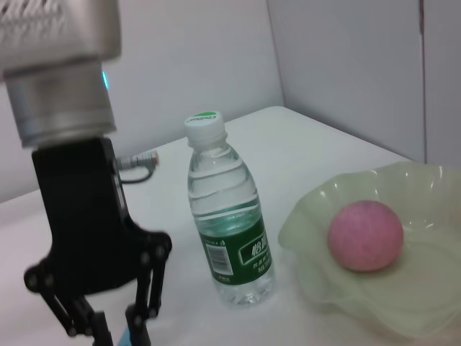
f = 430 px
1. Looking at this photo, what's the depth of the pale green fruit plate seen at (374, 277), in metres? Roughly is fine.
That's 0.40 metres.
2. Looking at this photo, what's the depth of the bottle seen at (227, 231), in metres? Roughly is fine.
That's 0.37 metres.
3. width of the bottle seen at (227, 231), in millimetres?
Just about 59 millimetres.
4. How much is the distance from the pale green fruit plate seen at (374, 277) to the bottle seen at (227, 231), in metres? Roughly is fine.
Close to 0.15 metres.
